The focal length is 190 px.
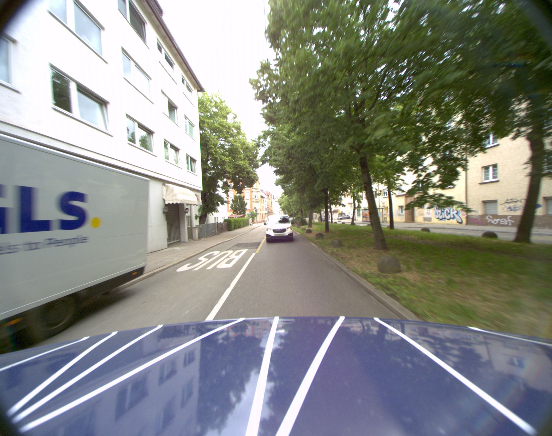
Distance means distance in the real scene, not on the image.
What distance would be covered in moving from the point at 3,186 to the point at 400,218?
114 ft

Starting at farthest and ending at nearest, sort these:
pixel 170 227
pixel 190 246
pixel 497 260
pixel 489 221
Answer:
pixel 489 221, pixel 170 227, pixel 190 246, pixel 497 260

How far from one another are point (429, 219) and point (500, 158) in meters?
9.35

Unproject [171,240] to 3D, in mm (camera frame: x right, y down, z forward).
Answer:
(-6813, 1303, 12518)

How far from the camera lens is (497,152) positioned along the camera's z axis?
16130mm

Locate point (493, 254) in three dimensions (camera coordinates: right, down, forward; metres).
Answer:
(6.39, 1.02, 5.71)

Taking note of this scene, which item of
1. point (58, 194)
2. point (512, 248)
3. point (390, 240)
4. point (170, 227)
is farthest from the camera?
point (170, 227)

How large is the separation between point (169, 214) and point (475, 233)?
21041 millimetres

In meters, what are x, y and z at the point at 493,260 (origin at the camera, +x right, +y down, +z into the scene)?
(5.57, 1.03, 4.99)

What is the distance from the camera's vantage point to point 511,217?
15337mm

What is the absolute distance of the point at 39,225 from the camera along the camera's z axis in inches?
102

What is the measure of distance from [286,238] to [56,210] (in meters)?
12.1

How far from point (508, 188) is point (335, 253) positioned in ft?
60.3

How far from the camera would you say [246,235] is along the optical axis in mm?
20241

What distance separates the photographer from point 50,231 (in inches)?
107

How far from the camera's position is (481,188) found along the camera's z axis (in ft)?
57.4

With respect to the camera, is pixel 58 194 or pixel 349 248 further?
pixel 349 248

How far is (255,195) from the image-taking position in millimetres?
60249

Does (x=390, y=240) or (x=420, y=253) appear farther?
(x=390, y=240)

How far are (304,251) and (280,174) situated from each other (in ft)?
18.2

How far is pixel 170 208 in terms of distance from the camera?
43.7 feet

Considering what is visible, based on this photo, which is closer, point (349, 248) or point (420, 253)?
point (420, 253)

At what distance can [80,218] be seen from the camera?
3132 mm
